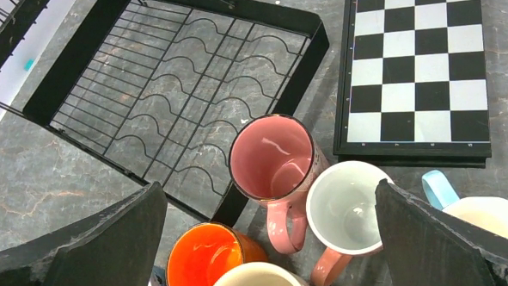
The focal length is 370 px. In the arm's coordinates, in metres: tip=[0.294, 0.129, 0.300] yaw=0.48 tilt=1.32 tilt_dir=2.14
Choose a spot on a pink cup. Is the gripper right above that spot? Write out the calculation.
Pink cup: at (278, 162)
Where the gripper would land: (343, 255)
Gap right in the image ~ -0.072 m
Gap up in the image ~ 0.111 m
Image right, in the arm's axes = (cos(yaw), sin(yaw)) = (cos(0.48), sin(0.48)) = (0.887, 0.462)
Image up, in the arm's axes = (-sin(yaw), cos(yaw)) = (-0.462, 0.887)
Move = gap right * image right + gap up * image up = -0.072 * (0.887, 0.462) + 0.111 * (-0.462, 0.887) = (-0.115, 0.065) m
Goal = tip + move = (0.294, 0.129) + (-0.115, 0.065) = (0.179, 0.194) m
Length of the move = sqrt((-0.115)**2 + 0.065**2) = 0.132 m
Lined up (within 0.02 m)? 0.132 >= 0.02, so no
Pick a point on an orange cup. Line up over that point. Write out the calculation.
Orange cup: at (212, 248)
Where the gripper would land: (343, 255)
Gap right in the image ~ -0.151 m
Gap up in the image ~ 0.020 m
Image right, in the arm's axes = (cos(yaw), sin(yaw)) = (cos(0.48), sin(0.48)) = (0.887, 0.462)
Image up, in the arm's axes = (-sin(yaw), cos(yaw)) = (-0.462, 0.887)
Move = gap right * image right + gap up * image up = -0.151 * (0.887, 0.462) + 0.020 * (-0.462, 0.887) = (-0.143, -0.052) m
Goal = tip + move = (0.294, 0.129) + (-0.143, -0.052) = (0.151, 0.077) m
Length of the move = sqrt((-0.143)**2 + (-0.052)**2) = 0.152 m
Already lined up (within 0.02 m)? 0.152 >= 0.02, so no
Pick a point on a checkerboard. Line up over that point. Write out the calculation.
Checkerboard: at (413, 100)
Where the gripper would land: (343, 255)
Gap right in the image ~ 0.078 m
Gap up in the image ~ 0.170 m
Image right, in the arm's axes = (cos(yaw), sin(yaw)) = (cos(0.48), sin(0.48)) = (0.887, 0.462)
Image up, in the arm's axes = (-sin(yaw), cos(yaw)) = (-0.462, 0.887)
Move = gap right * image right + gap up * image up = 0.078 * (0.887, 0.462) + 0.170 * (-0.462, 0.887) = (-0.009, 0.187) m
Goal = tip + move = (0.294, 0.129) + (-0.009, 0.187) = (0.285, 0.316) m
Length of the move = sqrt((-0.009)**2 + 0.187**2) = 0.187 m
Already lined up (within 0.02 m)? 0.187 >= 0.02, so no
